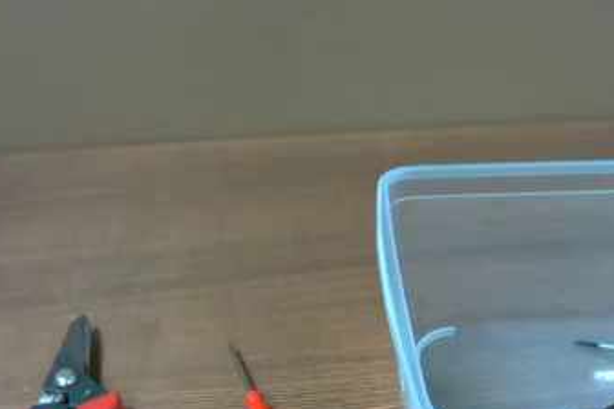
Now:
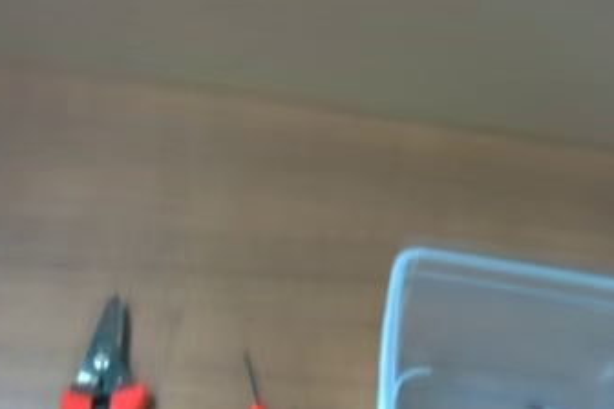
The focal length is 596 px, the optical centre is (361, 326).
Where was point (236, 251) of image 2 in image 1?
[214, 260]
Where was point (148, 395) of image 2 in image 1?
[124, 405]
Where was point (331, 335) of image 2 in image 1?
[331, 316]
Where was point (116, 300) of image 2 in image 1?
[82, 321]
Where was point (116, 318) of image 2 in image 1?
[82, 337]
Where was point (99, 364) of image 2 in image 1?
[63, 381]
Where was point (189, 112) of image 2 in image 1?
[153, 159]
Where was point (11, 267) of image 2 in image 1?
out of view
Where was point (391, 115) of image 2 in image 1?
[360, 128]
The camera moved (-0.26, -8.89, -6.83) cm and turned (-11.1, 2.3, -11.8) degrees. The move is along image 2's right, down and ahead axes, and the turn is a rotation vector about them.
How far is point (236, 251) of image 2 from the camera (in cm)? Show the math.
In image 1: (214, 260)
Lens distortion: small
With the camera's turn undone = (214, 260) rotated by (11.1, -2.3, 11.8) degrees = (211, 105)
Disparity in y = 105 - 251 = -146 px
Pixels from centre = 105 - 326 = -221 px
Depth = (focal length * move down - pixels from centre * move ahead) / disparity = (596 * (-8.89) - (-221) * (-6.83)) / (-146) = (-5298.44 - 1509.43) / (-146) = -6807.87 / (-146) = 46.6 cm
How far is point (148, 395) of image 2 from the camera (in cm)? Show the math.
In image 1: (124, 405)
Lens distortion: small
With the camera's turn undone = (124, 405) rotated by (11.1, -2.3, 11.8) degrees = (96, 237)
Disparity in y = 237 - 395 = -158 px
Pixels from centre = 237 - 326 = -89 px
Depth = (focal length * move down - pixels from centre * move ahead) / disparity = (596 * (-8.89) - (-89) * (-6.83)) / (-158) = (-5298.44 - 607.87) / (-158) = -5906.31 / (-158) = 37.4 cm
